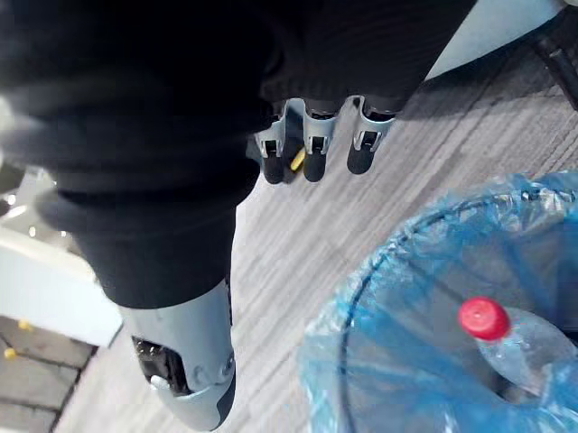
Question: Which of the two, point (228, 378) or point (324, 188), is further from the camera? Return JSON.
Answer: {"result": "point (324, 188)"}

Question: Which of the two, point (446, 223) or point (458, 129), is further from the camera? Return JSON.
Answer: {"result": "point (458, 129)"}

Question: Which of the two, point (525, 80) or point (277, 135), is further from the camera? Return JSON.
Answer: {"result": "point (525, 80)"}

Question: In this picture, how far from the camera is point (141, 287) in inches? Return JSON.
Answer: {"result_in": 3.4}

